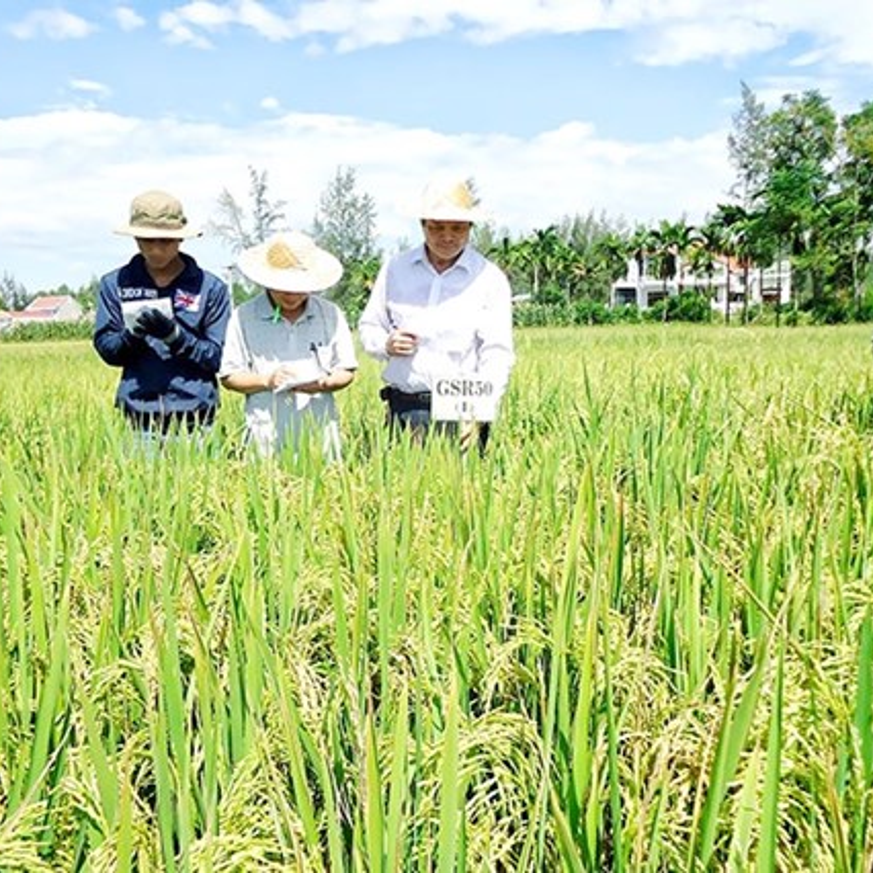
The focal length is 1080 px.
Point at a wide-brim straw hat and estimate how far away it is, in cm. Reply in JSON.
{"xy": [289, 265], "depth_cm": 393.4}
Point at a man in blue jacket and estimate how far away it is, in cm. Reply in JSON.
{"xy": [162, 322], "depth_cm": 393.1}
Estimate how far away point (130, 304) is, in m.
4.017
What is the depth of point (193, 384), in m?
4.182
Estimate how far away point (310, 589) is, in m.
2.467
